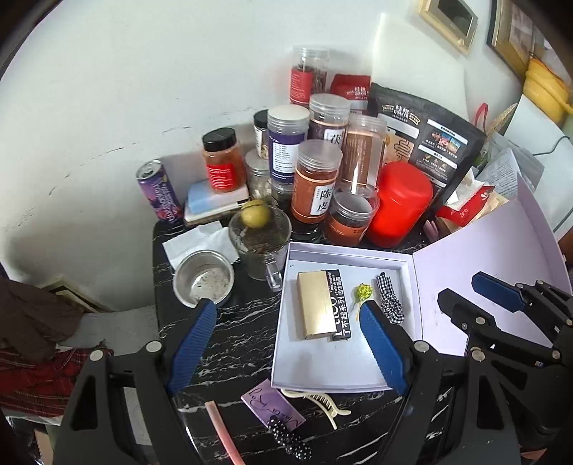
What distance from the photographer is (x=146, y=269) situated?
0.573 meters

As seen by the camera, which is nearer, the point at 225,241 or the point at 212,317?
the point at 212,317

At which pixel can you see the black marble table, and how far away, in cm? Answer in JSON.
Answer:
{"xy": [242, 322], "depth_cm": 33.6}

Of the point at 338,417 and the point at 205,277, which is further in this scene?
the point at 205,277

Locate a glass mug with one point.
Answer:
(259,238)

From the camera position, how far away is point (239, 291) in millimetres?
364

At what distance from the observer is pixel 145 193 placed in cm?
33.8

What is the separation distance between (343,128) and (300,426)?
44.5 cm

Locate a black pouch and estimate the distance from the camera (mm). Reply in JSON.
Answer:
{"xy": [425, 142], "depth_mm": 318}

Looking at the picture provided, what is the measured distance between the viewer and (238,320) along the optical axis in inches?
13.23

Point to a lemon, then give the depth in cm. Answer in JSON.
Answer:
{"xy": [255, 214], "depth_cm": 38.8}

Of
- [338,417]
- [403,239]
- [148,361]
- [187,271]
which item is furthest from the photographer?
[403,239]

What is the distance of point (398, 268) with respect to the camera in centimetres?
38.3

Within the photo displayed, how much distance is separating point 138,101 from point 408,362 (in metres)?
0.430

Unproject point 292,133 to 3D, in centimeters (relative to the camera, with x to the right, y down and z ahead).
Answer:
(0.9, -14.5, 27.1)

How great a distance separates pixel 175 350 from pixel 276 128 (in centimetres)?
27.9

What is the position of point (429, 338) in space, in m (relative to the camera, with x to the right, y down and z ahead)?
(0.214, 0.144, 0.253)

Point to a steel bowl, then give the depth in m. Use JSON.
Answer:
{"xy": [204, 278], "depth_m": 0.370}

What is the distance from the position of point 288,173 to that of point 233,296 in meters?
0.221

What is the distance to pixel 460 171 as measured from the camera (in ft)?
0.998

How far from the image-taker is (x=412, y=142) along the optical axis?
33.4 centimetres

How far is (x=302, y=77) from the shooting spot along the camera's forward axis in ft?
0.891

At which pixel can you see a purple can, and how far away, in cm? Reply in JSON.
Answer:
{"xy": [159, 193], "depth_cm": 34.8}
